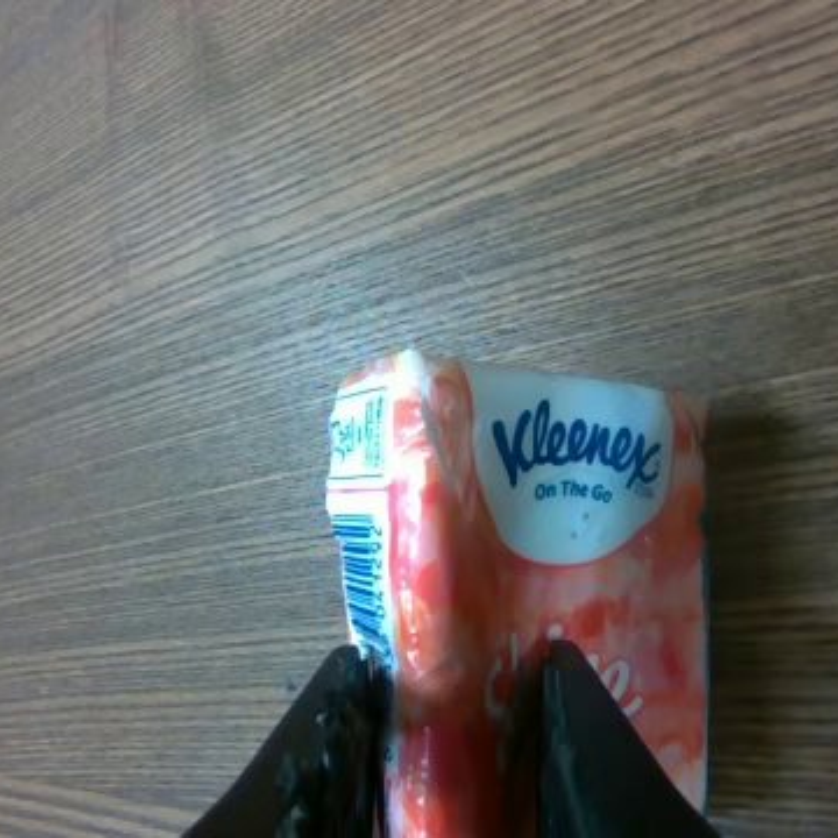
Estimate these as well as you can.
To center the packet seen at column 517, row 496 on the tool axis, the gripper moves 8mm to the right and 24mm up.
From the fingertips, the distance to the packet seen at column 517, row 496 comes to 26mm.
